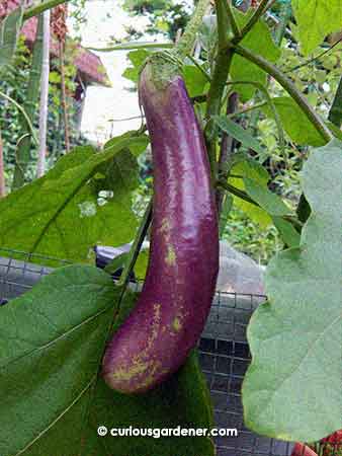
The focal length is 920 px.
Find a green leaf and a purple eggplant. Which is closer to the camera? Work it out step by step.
Green leaf: at (258, 47), depth: about 80.4 cm
Purple eggplant: at (170, 247), depth: about 60.3 cm
Compare the depths: 60.3 < 80.4
Closer to the camera: purple eggplant
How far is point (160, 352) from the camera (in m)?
0.599
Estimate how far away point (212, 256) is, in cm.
61.0
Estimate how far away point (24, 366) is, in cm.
66.4
